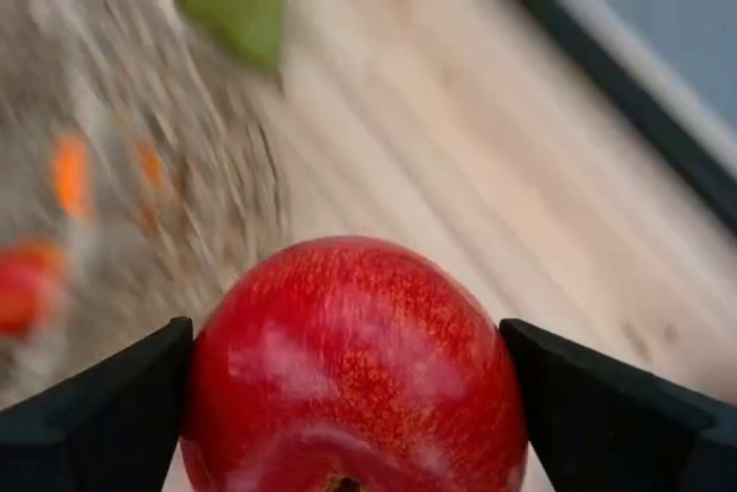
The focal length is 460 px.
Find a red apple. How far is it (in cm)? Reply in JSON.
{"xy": [356, 395], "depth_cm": 7.6}
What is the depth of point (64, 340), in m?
0.34
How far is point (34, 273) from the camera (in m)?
0.30
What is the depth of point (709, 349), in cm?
28.0
